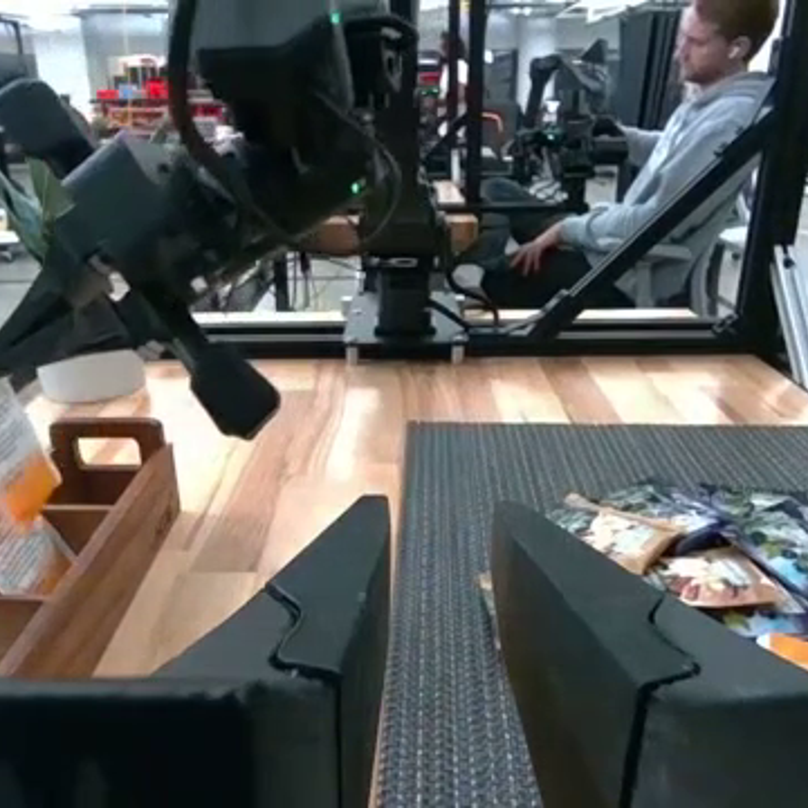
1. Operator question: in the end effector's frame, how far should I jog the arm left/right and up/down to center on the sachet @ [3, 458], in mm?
left by 188 millimetres, then down by 79 millimetres
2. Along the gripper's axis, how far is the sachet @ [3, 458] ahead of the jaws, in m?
around 0.208 metres
